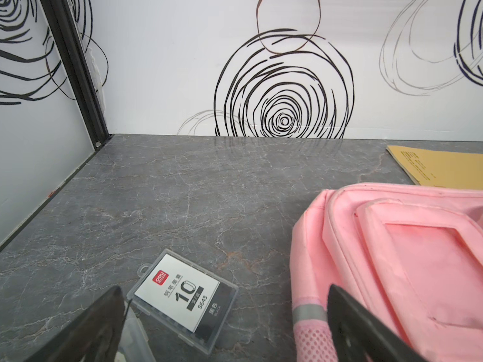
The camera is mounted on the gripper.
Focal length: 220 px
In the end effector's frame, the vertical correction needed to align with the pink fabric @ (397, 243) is 2 inches down.
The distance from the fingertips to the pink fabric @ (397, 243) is 7 inches.
